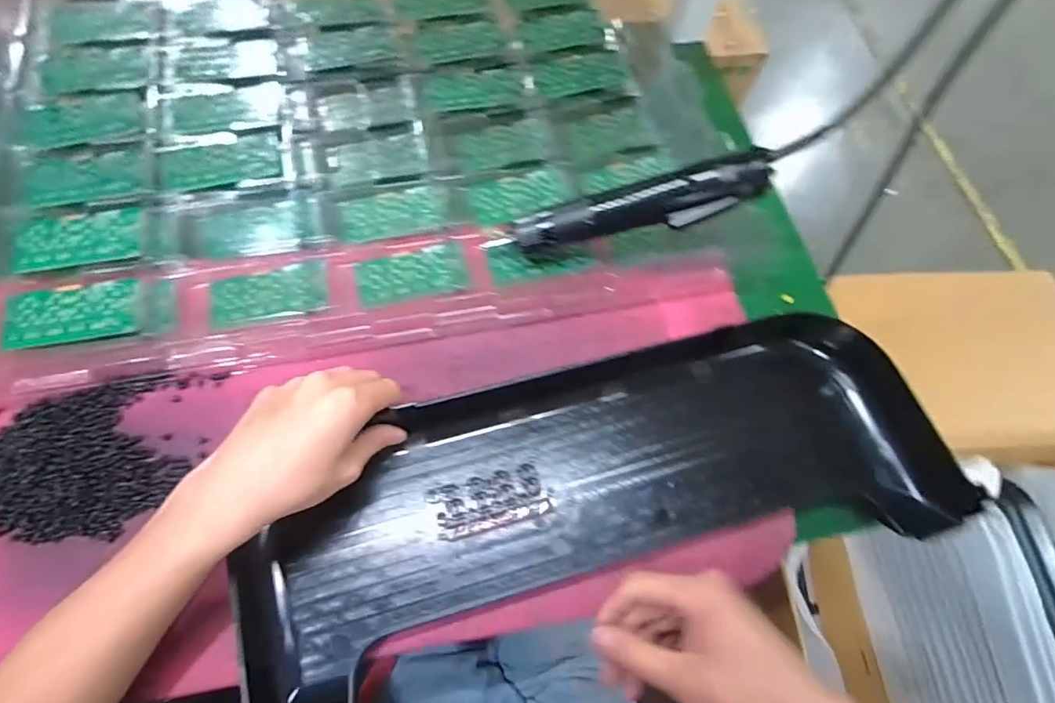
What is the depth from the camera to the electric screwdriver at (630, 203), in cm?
42.0
